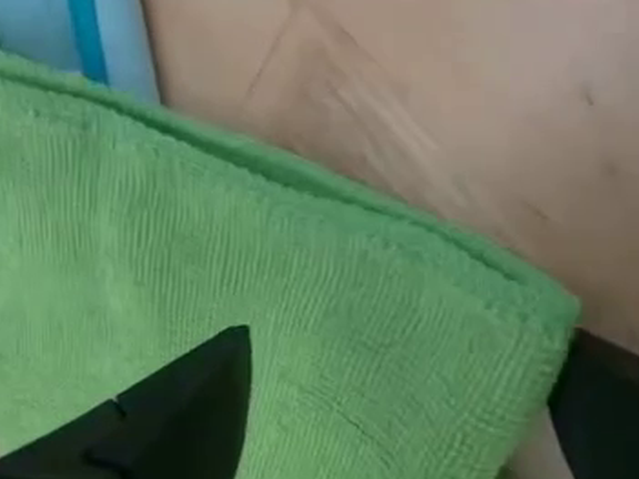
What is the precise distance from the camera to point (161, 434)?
6.6 cm

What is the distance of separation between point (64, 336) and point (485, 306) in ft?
0.398

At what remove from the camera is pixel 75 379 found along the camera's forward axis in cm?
17.1

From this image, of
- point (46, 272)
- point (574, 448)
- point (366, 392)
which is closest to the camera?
point (574, 448)

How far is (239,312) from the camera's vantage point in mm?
129

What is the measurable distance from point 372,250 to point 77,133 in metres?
0.075

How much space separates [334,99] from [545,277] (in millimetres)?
57

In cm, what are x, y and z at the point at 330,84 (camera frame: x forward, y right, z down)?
(12.5, 0.2, -3.3)

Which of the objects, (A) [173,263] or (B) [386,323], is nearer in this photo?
(B) [386,323]

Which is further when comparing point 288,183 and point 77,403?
point 77,403

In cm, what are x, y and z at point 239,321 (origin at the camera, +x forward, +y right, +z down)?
(12.9, -1.7, 1.8)

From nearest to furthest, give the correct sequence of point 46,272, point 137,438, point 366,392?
point 137,438, point 366,392, point 46,272

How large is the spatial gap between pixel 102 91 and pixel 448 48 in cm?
7.7

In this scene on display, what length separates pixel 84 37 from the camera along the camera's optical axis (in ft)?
0.490

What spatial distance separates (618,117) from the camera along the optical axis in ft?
0.306

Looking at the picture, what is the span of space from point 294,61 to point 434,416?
0.079 meters

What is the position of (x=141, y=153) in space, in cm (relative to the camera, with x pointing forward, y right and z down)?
(13.0, -3.9, -1.9)

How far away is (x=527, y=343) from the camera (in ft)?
0.309

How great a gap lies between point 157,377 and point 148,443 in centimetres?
1.9

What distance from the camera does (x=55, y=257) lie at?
154 mm

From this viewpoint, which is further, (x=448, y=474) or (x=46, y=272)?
(x=46, y=272)

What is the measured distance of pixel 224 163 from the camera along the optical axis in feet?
0.401

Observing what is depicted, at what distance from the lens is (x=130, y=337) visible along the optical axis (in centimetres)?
15.0
